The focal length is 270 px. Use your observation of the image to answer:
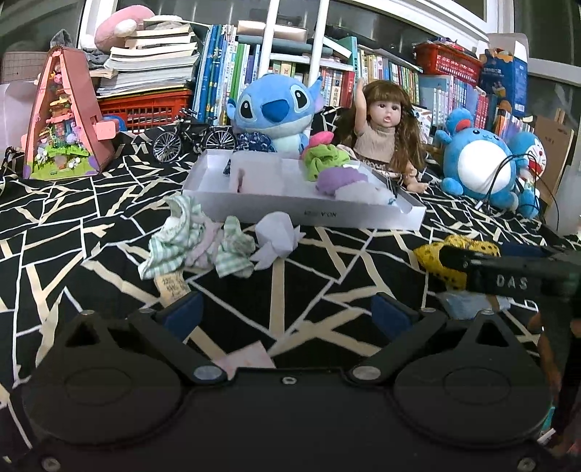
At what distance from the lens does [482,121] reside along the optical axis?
2.156 feet

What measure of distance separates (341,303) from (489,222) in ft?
1.371

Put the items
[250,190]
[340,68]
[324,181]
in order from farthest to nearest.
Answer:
[340,68]
[324,181]
[250,190]

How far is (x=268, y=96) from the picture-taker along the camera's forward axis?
0.417m

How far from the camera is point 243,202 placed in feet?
0.902

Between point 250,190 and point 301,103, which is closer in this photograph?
point 250,190

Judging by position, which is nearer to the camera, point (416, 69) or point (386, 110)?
point (386, 110)

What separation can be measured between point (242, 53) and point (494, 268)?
586mm

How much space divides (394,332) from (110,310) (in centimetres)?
17.3

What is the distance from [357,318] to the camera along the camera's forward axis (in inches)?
7.27

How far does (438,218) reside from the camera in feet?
1.283

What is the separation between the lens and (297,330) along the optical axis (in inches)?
6.70

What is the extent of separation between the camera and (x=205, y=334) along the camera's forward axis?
0.154 metres

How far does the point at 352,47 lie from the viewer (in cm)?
53.5

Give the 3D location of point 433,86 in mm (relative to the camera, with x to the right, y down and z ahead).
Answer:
(420, -414, 627)

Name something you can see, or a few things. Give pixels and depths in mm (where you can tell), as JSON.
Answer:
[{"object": "green scrunchie", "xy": [322, 161]}, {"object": "shallow white box", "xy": [312, 214], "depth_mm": 295}]

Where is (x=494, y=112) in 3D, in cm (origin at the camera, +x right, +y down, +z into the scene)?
(67.0, -37.9, 63.1)

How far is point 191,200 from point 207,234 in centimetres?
2.7
